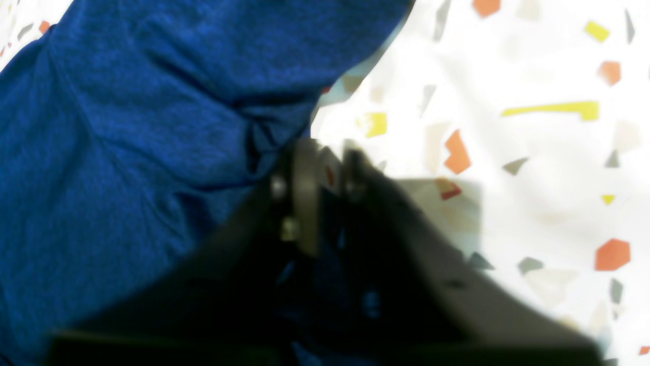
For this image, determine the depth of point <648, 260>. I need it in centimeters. 9.5 cm
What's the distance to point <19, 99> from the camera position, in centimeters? 14.1 cm
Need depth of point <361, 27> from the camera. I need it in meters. 0.102 m
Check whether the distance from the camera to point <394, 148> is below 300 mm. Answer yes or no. yes
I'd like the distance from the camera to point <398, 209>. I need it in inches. 3.1 in
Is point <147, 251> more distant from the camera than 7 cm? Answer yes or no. yes
